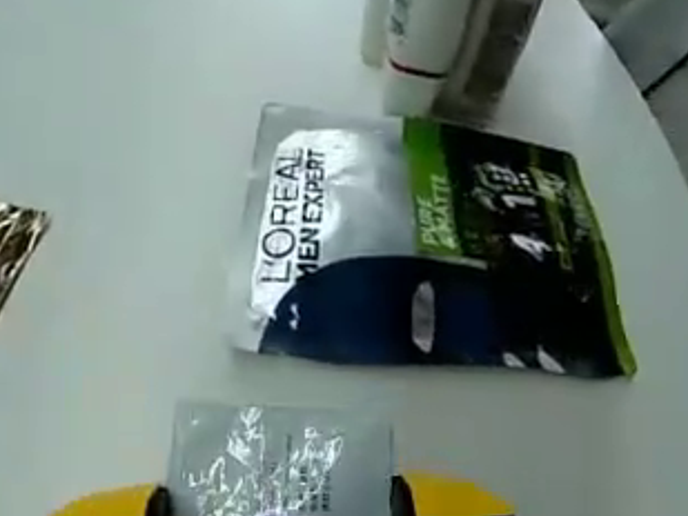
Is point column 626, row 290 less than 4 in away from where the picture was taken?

no

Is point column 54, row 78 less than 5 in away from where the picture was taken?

no

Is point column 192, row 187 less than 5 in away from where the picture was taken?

no

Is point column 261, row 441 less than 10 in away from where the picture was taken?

yes

